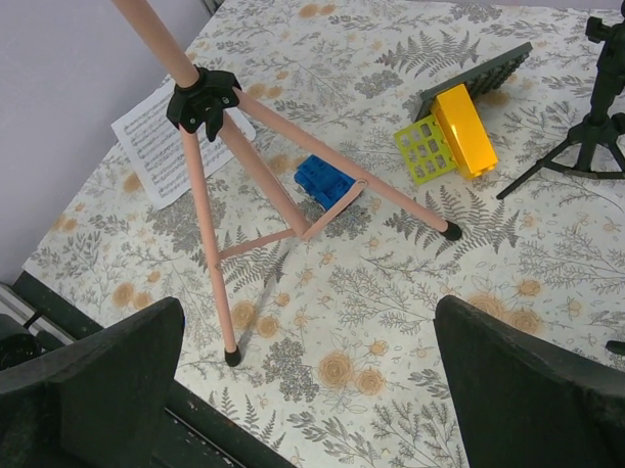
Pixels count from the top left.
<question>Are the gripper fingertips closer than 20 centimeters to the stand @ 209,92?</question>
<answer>No.</answer>
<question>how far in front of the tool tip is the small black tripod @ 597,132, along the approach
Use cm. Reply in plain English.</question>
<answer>The small black tripod @ 597,132 lies ahead of the gripper tips, along the gripper axis, by 27.7 centimeters.</answer>
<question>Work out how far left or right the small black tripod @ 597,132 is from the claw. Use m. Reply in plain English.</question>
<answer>The left/right displacement of the small black tripod @ 597,132 relative to the tool tip is 0.277 meters right.</answer>
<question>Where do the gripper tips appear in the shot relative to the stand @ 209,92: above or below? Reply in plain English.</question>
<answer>The gripper tips appear below the stand @ 209,92 in the shot.</answer>
